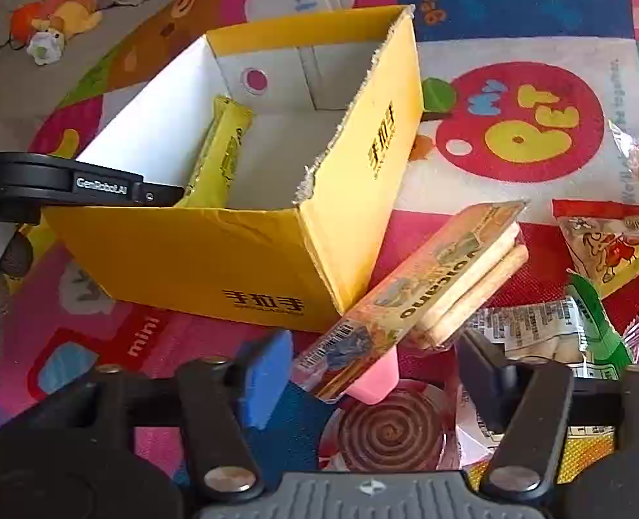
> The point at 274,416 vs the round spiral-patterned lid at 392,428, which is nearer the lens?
the round spiral-patterned lid at 392,428
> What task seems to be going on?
Packing snacks into a box
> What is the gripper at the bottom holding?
Nothing that can be clearly seen
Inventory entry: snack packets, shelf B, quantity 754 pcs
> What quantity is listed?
The listed quantity is 754 pcs.
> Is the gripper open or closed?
Open
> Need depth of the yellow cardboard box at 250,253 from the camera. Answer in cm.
18.8 centimetres
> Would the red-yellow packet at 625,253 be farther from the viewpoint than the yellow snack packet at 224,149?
no
